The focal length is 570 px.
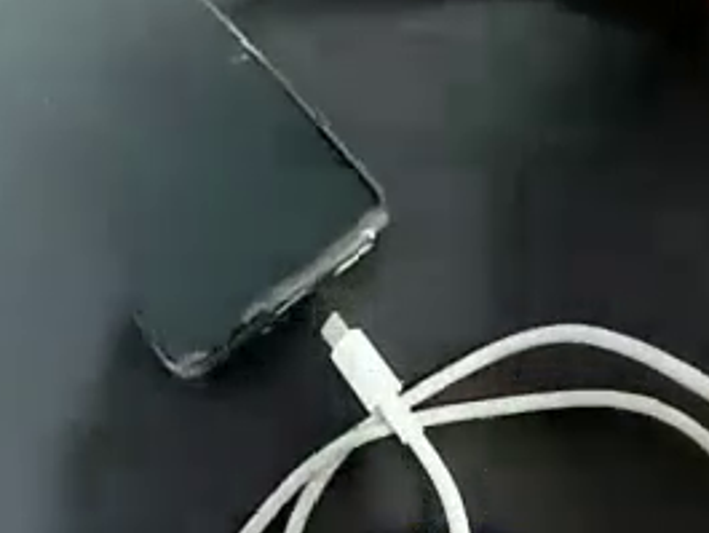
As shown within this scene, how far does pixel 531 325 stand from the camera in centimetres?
13.7

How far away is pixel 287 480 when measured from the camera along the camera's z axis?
0.130 m

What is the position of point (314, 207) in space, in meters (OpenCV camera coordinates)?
(-0.012, -0.017, 0.166)

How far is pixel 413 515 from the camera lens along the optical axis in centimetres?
12.5

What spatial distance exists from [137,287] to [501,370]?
113mm

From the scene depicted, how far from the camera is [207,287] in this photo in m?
0.163

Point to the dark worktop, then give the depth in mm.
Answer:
(659, 164), 147 mm

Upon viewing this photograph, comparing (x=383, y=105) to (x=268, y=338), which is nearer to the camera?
(x=268, y=338)

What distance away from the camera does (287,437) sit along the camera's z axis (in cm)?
14.1

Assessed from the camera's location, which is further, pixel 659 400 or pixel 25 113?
pixel 25 113

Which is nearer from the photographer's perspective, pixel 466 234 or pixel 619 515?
pixel 619 515

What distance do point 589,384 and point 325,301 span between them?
0.073 m

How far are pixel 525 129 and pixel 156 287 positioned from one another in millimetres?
122

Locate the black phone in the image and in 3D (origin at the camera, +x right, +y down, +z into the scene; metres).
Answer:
(244, 207), at (-0.034, -0.018, 0.173)

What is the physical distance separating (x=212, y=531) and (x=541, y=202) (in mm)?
127

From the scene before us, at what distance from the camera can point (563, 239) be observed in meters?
0.145

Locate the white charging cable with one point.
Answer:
(686,376)

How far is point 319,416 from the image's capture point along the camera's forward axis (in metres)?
0.141

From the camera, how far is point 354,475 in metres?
0.133

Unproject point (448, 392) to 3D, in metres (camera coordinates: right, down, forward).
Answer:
(0.023, 0.031, 0.135)
